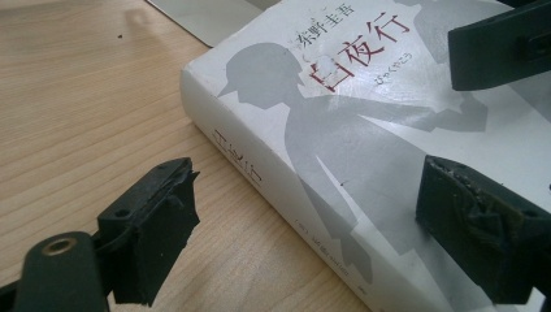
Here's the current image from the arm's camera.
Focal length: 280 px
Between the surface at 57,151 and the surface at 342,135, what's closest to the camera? the surface at 342,135
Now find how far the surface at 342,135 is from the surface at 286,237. 2.2 inches
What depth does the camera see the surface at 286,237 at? 5.5 inches
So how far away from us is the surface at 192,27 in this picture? 9.7 inches
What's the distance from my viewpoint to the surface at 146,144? 6.4 inches
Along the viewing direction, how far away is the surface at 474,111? 5.0 inches
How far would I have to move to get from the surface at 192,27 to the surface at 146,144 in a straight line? 5.3 inches
